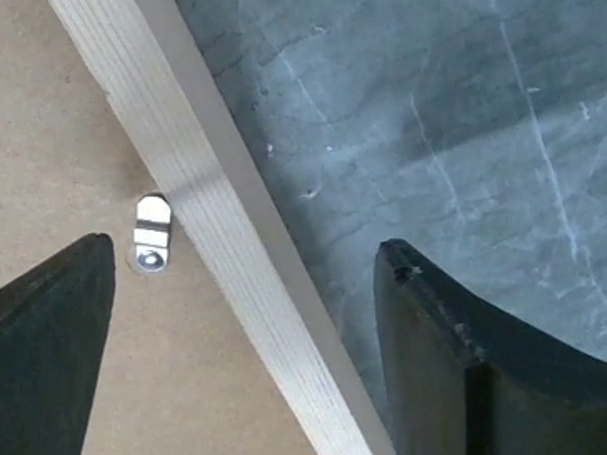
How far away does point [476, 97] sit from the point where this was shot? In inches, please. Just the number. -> 6.1
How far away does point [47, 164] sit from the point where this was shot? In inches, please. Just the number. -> 6.1
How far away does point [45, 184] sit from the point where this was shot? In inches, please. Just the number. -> 6.2
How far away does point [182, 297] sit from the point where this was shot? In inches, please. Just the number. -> 7.1
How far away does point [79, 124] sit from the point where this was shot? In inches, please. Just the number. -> 5.9
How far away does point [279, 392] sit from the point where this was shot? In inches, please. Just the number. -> 8.1
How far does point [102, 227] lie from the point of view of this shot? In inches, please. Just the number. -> 6.5
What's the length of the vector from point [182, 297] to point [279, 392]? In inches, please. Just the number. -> 1.7
